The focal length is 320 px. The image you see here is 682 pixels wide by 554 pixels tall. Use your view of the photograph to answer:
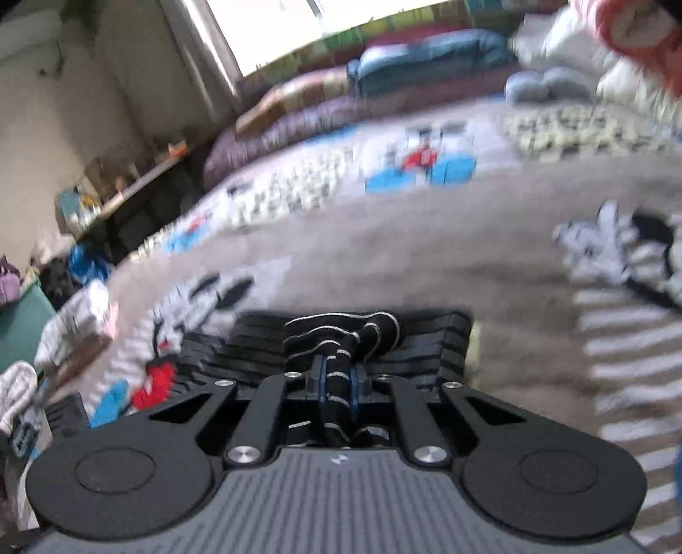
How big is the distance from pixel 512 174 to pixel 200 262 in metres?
0.549

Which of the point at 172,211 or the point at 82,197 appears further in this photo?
the point at 172,211

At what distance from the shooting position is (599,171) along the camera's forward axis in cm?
29.6

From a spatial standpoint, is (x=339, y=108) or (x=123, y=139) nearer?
(x=339, y=108)

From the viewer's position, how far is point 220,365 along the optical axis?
247 mm

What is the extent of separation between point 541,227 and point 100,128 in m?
2.331

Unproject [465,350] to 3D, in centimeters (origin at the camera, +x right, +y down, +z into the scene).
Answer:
(7.8, 3.9, 18.3)

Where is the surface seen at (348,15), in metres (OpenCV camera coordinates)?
(0.051, -1.292, 1.100)

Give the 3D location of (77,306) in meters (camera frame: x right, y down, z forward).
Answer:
(-0.536, 0.040, 0.490)

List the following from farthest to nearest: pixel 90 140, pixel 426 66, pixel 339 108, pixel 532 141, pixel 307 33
pixel 90 140
pixel 307 33
pixel 339 108
pixel 426 66
pixel 532 141

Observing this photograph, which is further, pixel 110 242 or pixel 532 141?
pixel 110 242

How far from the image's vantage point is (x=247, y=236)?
0.557 m

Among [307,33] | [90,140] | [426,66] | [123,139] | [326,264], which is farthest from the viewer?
[123,139]

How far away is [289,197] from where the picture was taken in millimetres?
635

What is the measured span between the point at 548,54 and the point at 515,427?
44.02 inches

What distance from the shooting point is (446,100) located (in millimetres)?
819

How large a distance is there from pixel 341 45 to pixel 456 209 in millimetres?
1303

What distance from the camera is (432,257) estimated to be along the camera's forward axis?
12.03 inches

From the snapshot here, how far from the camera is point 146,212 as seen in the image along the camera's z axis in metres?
1.765

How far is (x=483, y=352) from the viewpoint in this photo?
206mm

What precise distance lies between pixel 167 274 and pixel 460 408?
668 millimetres

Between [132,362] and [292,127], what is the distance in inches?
39.27

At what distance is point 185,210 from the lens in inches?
64.70
